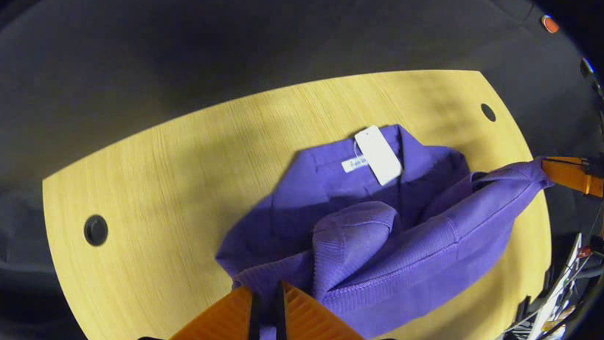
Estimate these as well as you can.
1. What depth does the camera see the point at (400, 96) at (m)? Round it.
~0.41 m
2. how far away is the point at (128, 199) from the camera in this shot
(Unit: m) Round it.
~0.29 m
3. From the camera's point of view, which is nearer: the point at (451, 126) or the point at (302, 49)?
The point at (302, 49)
4. The point at (160, 137) — depth (m)? Round it.
~0.33 m
5. camera to the point at (232, 229) distance pls
(Unit: m) Round it.
~0.29 m
6. what is distance between the point at (128, 199) and the point at (451, 126)
(Unit: m) Round it.
~0.61 m
